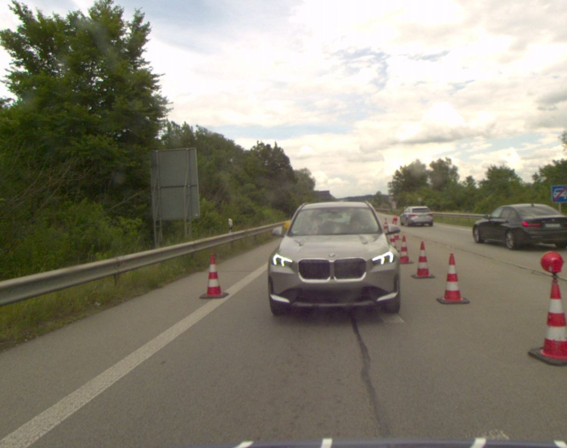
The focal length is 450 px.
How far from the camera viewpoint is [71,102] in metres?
15.1

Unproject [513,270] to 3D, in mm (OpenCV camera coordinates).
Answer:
(5621, 1113, 10448)

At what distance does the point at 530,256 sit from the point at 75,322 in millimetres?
11972

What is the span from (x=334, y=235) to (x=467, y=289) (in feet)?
8.99

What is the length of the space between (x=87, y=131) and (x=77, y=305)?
8675 mm

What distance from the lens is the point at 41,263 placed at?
10.4 m

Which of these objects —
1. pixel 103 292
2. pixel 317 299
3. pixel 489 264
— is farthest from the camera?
pixel 489 264

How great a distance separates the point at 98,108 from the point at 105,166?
238cm

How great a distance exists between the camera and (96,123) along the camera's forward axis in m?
14.5

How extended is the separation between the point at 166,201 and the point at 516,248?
38.1 ft

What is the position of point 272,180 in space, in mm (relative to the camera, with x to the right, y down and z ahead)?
(-895, -4656, 49329)

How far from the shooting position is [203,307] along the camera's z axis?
801 cm

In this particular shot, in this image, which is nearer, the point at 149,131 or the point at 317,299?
the point at 317,299

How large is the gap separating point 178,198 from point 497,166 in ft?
193

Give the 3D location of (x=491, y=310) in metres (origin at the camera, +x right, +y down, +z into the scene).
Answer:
(3.26, 1.33, 6.76)

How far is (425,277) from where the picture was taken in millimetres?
9199

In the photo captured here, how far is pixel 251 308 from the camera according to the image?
7.75m

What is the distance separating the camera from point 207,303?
8047mm

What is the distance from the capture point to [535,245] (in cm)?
1221

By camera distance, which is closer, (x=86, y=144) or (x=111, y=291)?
(x=111, y=291)

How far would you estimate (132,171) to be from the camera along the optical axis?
1618cm

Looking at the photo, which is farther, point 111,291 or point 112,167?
point 112,167

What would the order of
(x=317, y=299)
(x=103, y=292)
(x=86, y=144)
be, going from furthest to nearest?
(x=86, y=144) > (x=103, y=292) > (x=317, y=299)
